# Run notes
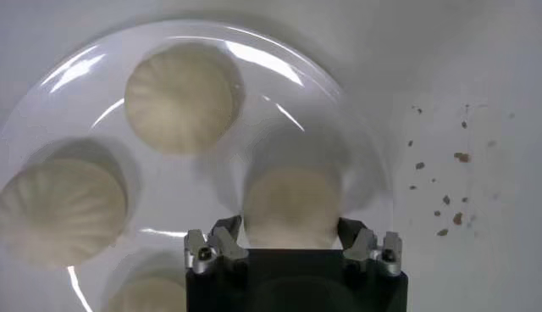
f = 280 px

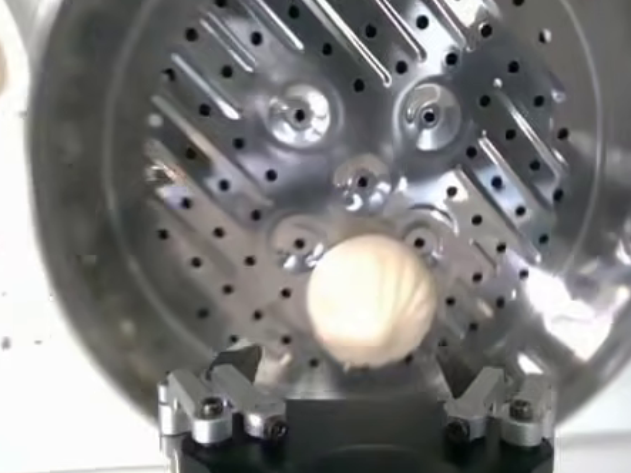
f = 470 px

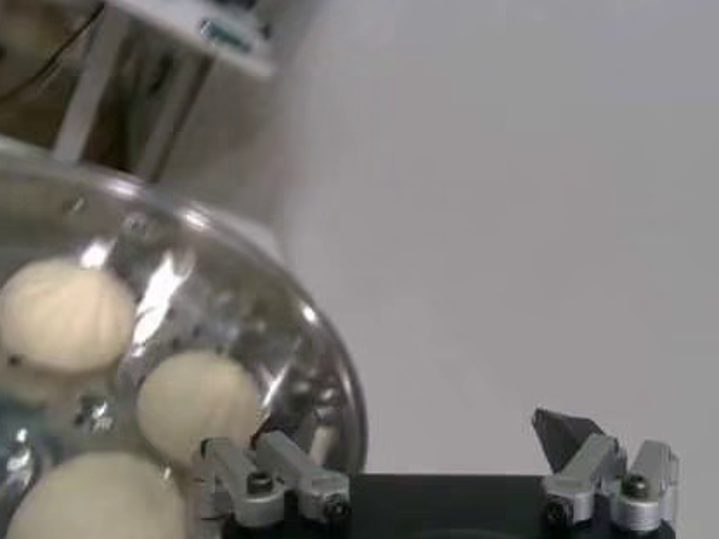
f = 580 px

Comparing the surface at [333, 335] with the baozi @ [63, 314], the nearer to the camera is the baozi @ [63, 314].
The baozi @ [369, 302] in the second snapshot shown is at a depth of 25 cm.
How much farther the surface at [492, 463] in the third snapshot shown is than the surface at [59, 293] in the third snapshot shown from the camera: 14 cm.
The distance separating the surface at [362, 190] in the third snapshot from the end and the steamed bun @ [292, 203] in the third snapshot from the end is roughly 6 cm.
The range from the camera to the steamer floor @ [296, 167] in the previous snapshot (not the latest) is 27 cm.
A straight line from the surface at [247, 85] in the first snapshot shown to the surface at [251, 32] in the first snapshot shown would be 4 cm long.
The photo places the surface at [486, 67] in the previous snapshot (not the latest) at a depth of 25 cm.
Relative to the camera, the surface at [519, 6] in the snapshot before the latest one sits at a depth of 24 cm.
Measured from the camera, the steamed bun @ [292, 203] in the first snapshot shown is 23 cm away.
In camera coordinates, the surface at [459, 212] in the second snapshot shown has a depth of 28 cm.
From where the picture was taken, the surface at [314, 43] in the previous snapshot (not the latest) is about 25 cm away.
